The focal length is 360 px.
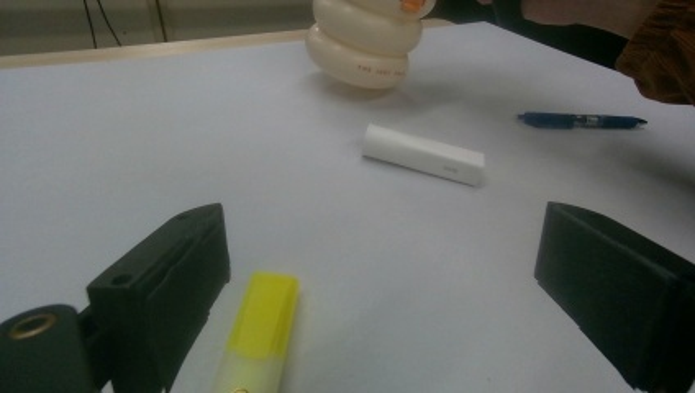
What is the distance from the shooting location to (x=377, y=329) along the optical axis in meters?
0.169

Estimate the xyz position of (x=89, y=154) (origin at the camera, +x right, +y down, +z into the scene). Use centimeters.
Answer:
(-17.7, -2.9, 24.2)

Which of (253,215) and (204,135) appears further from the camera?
(204,135)

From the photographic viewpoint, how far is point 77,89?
0.304 m

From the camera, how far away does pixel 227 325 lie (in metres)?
0.162

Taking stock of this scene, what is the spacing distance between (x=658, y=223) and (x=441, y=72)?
267 millimetres

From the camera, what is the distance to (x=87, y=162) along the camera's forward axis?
23.5cm

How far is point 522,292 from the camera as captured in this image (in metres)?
0.195

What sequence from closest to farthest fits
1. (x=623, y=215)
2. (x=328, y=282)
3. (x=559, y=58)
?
(x=328, y=282) → (x=623, y=215) → (x=559, y=58)

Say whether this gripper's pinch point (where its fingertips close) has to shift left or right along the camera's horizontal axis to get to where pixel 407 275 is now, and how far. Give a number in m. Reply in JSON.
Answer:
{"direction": "right", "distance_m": 0.023}

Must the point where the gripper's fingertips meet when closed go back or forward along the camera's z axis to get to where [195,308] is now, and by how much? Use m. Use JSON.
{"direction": "back", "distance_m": 0.035}

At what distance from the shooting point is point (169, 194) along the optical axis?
8.75 inches

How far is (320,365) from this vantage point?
153mm

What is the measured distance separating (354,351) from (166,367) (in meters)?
0.106

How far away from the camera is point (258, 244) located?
200 mm

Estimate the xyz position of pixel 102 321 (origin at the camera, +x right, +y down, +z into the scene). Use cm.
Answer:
(-4.2, 2.2, 6.1)

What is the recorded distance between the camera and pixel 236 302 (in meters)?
0.171

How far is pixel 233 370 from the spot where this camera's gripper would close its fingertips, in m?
0.081

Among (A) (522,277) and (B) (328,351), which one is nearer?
(B) (328,351)

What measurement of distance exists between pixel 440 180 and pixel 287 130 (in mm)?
129

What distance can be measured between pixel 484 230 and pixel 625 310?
0.555 feet

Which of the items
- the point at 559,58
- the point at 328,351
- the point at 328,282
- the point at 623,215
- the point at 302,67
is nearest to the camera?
the point at 328,351

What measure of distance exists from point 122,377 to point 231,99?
11.52 inches

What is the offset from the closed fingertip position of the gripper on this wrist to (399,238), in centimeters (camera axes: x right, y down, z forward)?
(2.1, 1.8, 10.2)

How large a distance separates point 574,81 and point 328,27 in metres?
0.351

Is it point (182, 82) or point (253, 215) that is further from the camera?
point (182, 82)

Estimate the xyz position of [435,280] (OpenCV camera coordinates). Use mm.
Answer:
(48, 46, 195)
